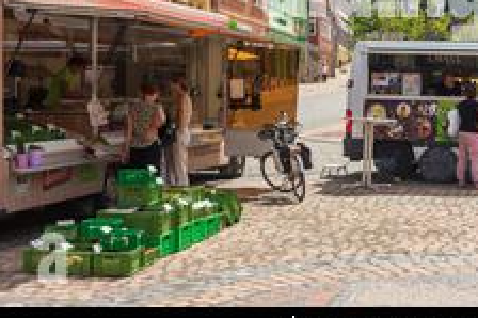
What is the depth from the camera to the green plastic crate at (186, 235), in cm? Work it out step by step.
Edge pixels: (186, 221), (186, 249)
Actual size across the line of sight ≈ 28.5 cm
Size in the image = 249 - 221 = 28 px
Focal length ≈ 1090 px
Distance from the camera = focal length * actual size / size in the image = 1090 * 28.5 / 28 = 1109.5 cm
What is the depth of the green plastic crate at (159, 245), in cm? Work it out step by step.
Edge pixels: (145, 246), (177, 238)
Actual size across the line of sight ≈ 32.8 cm
Size in the image = sqrt((177 - 145)^2 + (246 - 238)^2) = 33 px
Distance from the camera = focal length * actual size / size in the image = 1090 * 32.8 / 33 = 1083.4 cm
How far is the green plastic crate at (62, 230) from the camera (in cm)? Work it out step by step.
Edge pixels: (46, 225), (77, 238)
Actual size across the line of sight ≈ 31.7 cm
Size in the image = sqrt((77 - 46)^2 + (238 - 225)^2) = 34 px
Distance from the camera = focal length * actual size / size in the image = 1090 * 31.7 / 34 = 1016.3 cm
